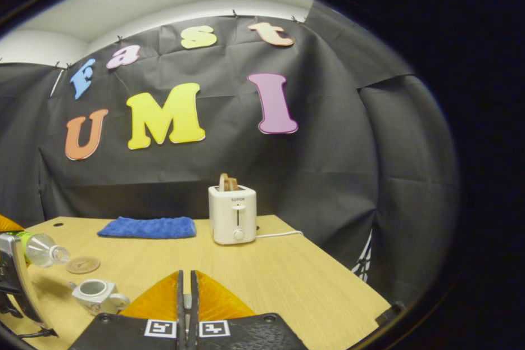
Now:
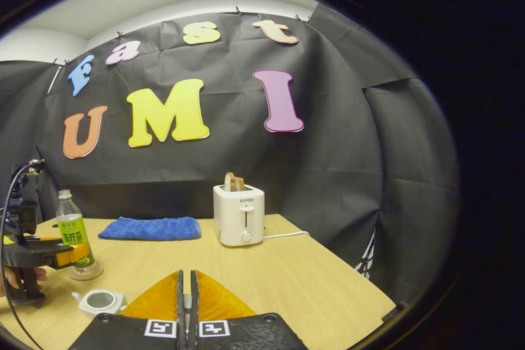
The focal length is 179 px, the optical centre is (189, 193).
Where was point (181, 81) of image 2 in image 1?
[178, 85]
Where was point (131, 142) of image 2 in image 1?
[131, 145]
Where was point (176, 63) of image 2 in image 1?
[174, 67]
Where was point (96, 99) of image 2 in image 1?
[98, 102]
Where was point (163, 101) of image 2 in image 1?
[161, 105]
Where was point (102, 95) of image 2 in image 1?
[103, 99]
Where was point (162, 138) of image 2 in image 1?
[160, 140]
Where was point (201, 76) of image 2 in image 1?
[198, 80]
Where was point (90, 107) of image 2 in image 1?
[92, 110]
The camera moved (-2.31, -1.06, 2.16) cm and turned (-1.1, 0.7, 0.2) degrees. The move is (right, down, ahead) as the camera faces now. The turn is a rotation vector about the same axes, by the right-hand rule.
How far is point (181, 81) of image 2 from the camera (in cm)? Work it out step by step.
Same point in image 1: (178, 85)
Lens distortion: too large to triangulate
Estimated depth ≈ 65.2 cm
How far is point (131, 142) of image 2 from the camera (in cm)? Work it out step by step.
Same point in image 1: (131, 145)
Lens distortion: too large to triangulate
Estimated depth ≈ 74.2 cm
